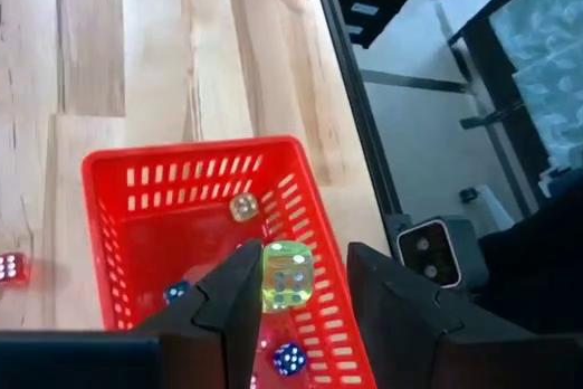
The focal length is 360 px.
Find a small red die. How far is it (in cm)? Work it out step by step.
Position in the image: (8, 267)
Edges: (10, 253), (10, 284)
Span in pixels = 284 - 253 = 31 px
Actual span ≈ 1.5 cm
Distance = focal length × actual span / span in pixels = 360 × 1.5 / 31 = 17.4 cm
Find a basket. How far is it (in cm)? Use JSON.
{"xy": [160, 189], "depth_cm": 20.2}
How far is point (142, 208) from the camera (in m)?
0.209
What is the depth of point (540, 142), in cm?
167.3
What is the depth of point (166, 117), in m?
0.250
